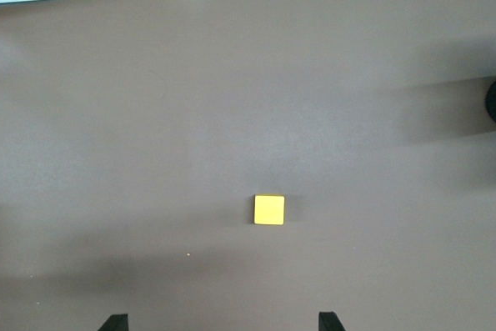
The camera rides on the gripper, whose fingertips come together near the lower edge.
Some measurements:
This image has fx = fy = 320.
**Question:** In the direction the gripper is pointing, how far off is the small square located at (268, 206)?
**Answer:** 15.3 in

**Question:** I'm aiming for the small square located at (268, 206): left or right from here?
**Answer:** Right

